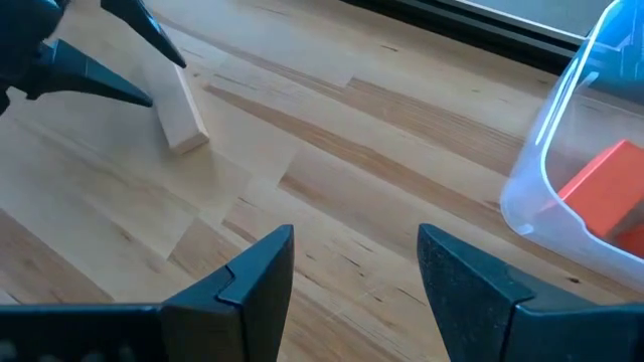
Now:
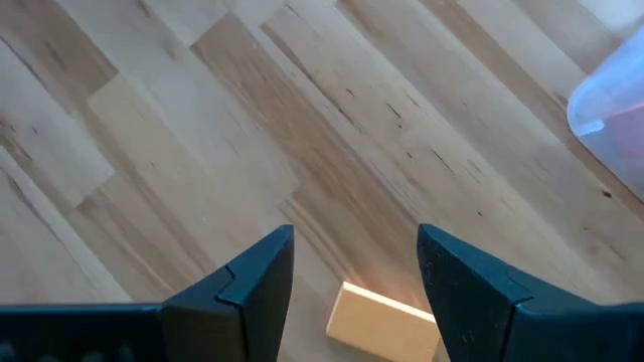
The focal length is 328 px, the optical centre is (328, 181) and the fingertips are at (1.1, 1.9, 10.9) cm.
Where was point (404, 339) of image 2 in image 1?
out of view
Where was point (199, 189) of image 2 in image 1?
out of view
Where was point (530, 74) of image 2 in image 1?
[458, 191]
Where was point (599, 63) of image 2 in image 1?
[513, 164]
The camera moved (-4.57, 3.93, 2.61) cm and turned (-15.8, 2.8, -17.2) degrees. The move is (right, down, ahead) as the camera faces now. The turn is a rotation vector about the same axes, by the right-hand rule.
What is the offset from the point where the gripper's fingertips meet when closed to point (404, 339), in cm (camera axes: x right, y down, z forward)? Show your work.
Same point in image 1: out of view, so can't triangulate
Depth by eye ≈ 18.4 cm
Right of the camera = (x − centre x) × depth ÷ focal length = (404 − 328) × 18.4 ÷ 328 = 4.3 cm
Down from the camera = (y − centre y) × depth ÷ focal length = (339 − 181) × 18.4 ÷ 328 = 8.9 cm
From the fingertips = (right, down, depth) − fingertips = (4.3, 8.9, 18.4) − (1.1, 1.9, 10.9) = (3.2, 7.0, 7.5) cm
If I closed now, would that point be between the fingertips? no
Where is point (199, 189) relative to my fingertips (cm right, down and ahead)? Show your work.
Same point in image 1: out of view, so can't triangulate
Depth by eye ≈ 20.9 cm
Right of the camera = (x − centre x) × depth ÷ focal length = (199 − 328) × 20.9 ÷ 328 = -8.2 cm
Down from the camera = (y − centre y) × depth ÷ focal length = (189 − 181) × 20.9 ÷ 328 = 0.5 cm
From the fingertips = (right, down, depth) − fingertips = (-8.2, 0.5, 20.9) − (1.1, 1.9, 10.9) = (-9.3, -1.4, 10.0) cm
If I closed now, would that point be between the fingertips? no
